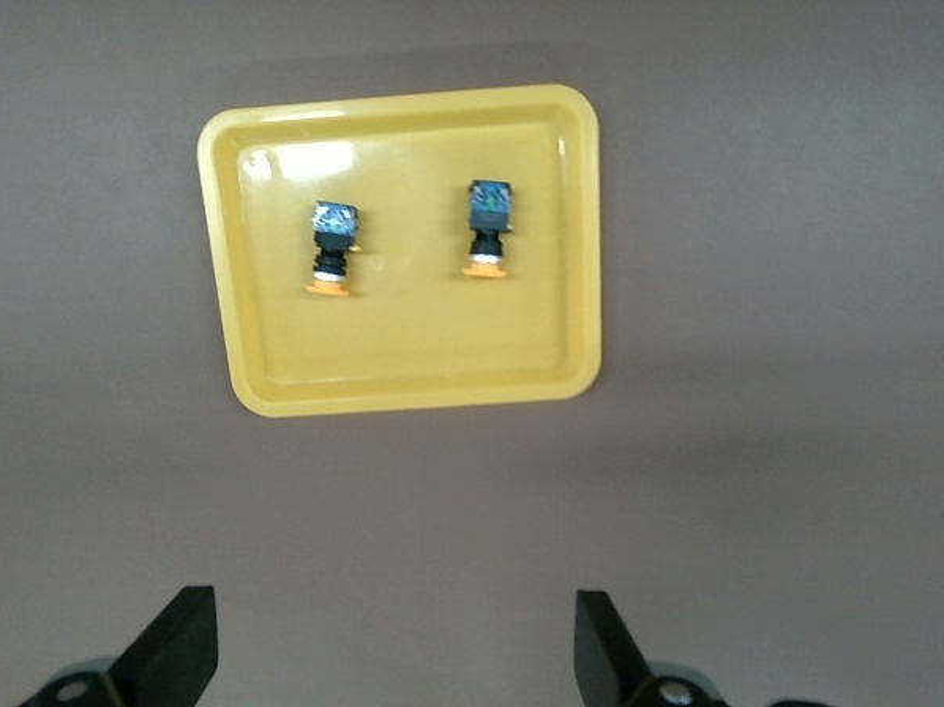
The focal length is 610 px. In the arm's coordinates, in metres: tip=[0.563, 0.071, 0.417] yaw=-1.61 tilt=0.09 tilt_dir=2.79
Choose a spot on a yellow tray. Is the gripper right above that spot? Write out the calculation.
Yellow tray: at (427, 335)
Spot straight below the gripper: (439, 353)
Gap right in the image ≈ -0.012 m
Gap up in the image ≈ 0.018 m
Image right, in the arm's axes = (cos(yaw), sin(yaw)) = (cos(-1.61), sin(-1.61)) = (-0.039, -0.999)
Image up, in the arm's axes = (-sin(yaw), cos(yaw)) = (0.999, -0.039)
Move = gap right × image right + gap up × image up = -0.012 × (-0.039, -0.999) + 0.018 × (0.999, -0.039) = (0.018, 0.011) m
New position = tip + move = (0.563, 0.071) + (0.018, 0.011) = (0.581, 0.082) m
Length of the move = √(0.018² + 0.011²) = 0.021 m
Lined up (within 0.02 m)? 0.021 ≥ 0.02, so no
